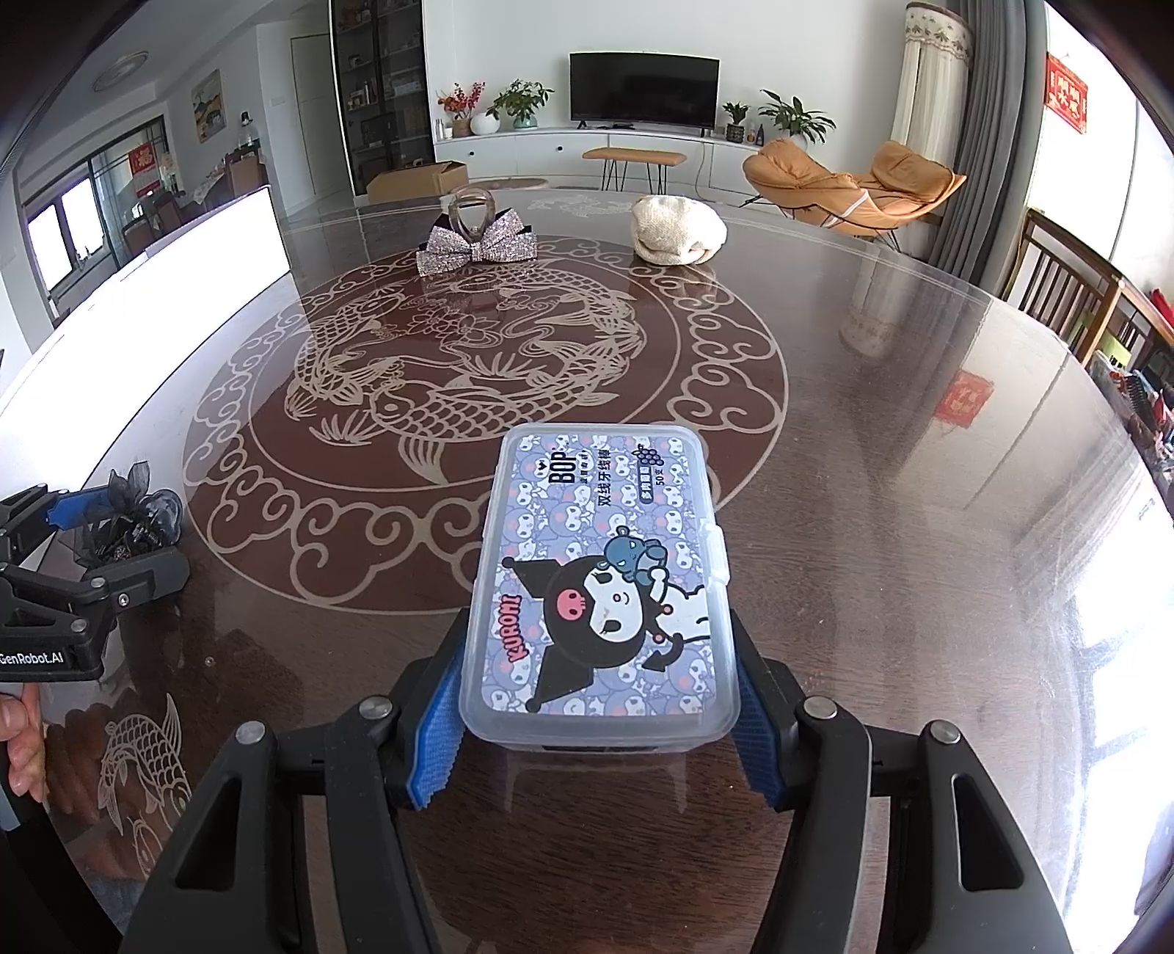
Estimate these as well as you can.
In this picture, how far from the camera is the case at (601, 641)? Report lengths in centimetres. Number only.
9.1
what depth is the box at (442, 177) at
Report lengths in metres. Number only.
2.089
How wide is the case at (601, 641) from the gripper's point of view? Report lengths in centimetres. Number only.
5.7
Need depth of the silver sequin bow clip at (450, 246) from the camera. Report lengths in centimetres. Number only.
27.1
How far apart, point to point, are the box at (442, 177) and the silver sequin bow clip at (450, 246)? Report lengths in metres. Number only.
2.680
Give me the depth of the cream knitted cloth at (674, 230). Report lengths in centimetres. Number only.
26.2
